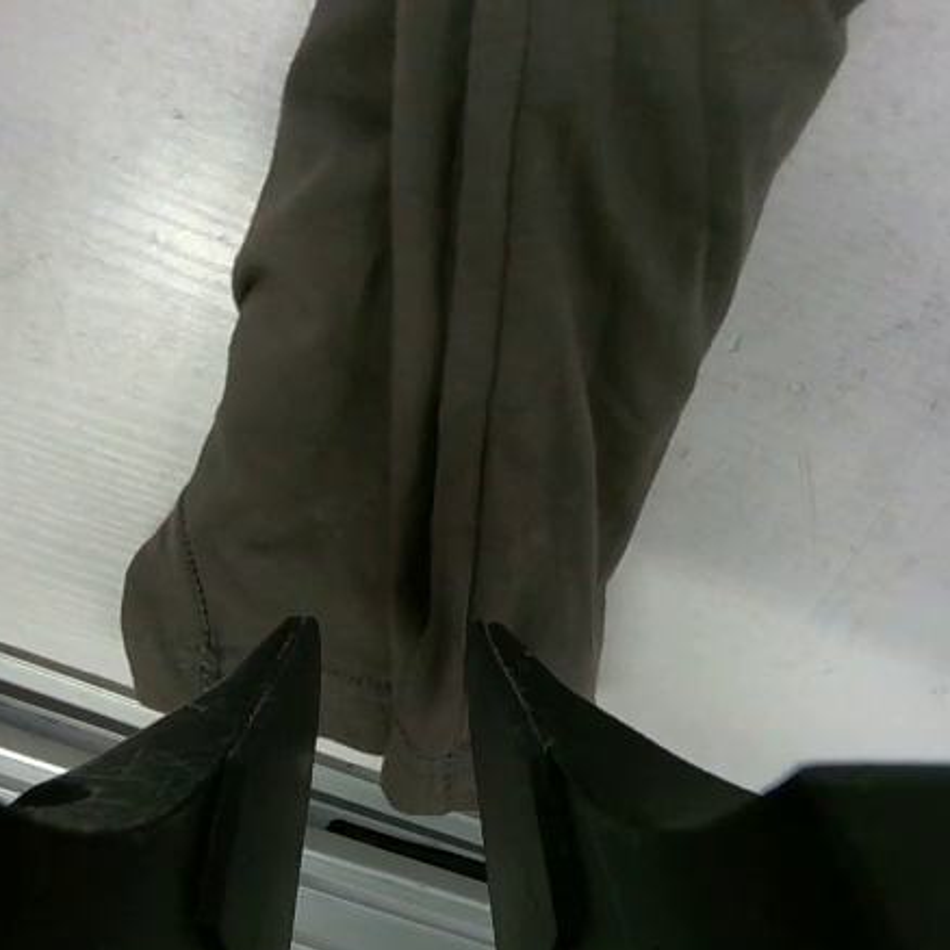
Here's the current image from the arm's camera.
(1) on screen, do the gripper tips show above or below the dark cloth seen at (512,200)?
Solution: below
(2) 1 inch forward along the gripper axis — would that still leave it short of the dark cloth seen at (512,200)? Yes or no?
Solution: yes
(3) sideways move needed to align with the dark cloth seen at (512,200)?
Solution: right by 2.3 centimeters
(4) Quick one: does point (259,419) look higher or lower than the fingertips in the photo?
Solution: higher
